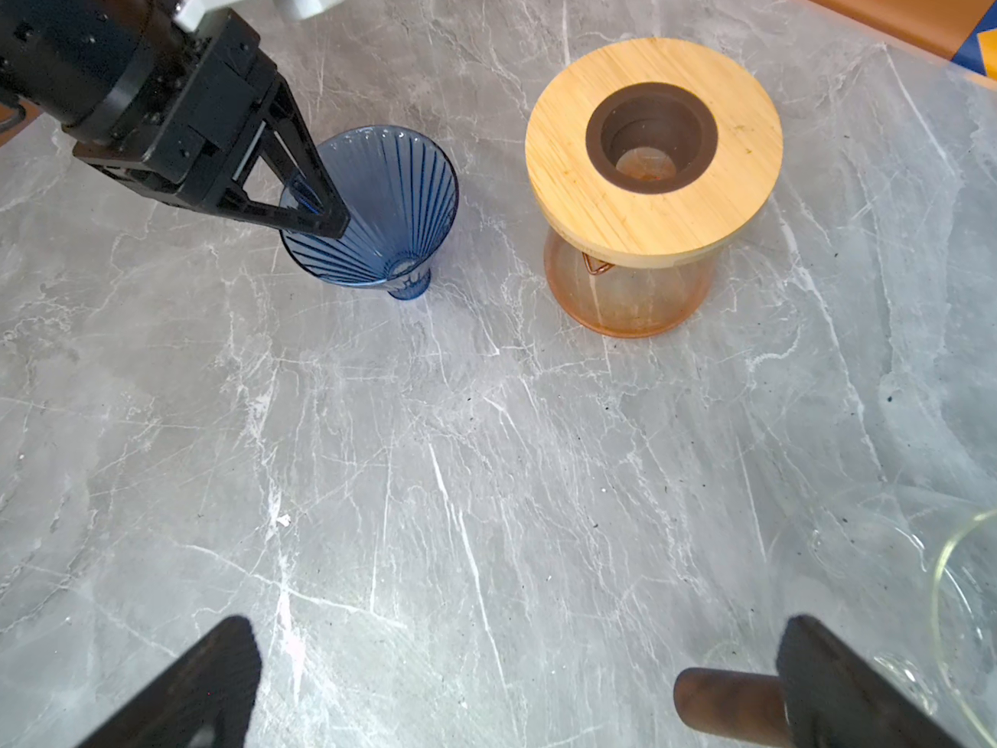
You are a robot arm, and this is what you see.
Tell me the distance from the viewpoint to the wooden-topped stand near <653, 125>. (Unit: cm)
25.9 centimetres
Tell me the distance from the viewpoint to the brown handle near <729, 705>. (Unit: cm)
19.5 centimetres
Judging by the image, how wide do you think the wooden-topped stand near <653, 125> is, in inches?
4.4 inches
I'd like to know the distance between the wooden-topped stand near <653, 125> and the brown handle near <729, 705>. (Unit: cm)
24.0 centimetres
